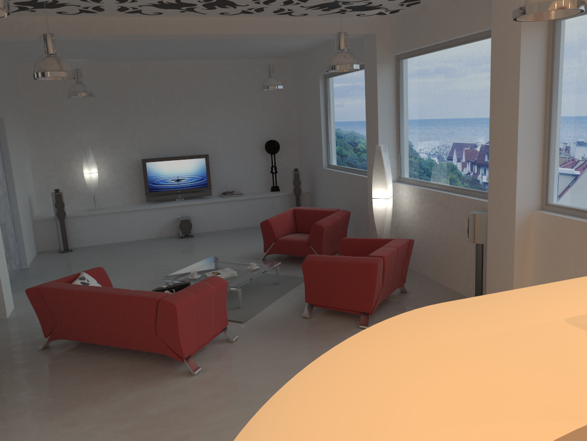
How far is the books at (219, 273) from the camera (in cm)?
649.7
